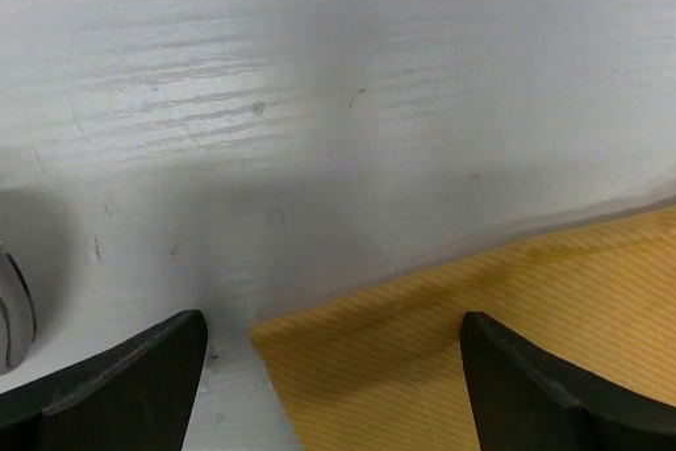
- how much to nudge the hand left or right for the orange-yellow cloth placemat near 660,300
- right: 9.7 cm
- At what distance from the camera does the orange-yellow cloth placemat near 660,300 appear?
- 15.1 cm
